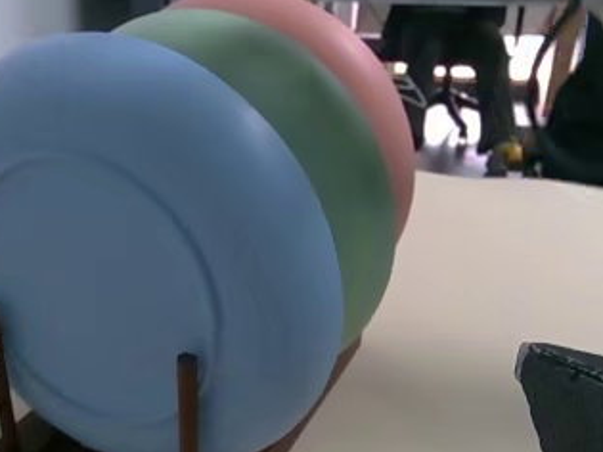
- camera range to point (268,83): 31 centimetres
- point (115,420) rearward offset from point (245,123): 4 centimetres
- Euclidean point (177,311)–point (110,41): 10 centimetres
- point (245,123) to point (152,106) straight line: 3 centimetres
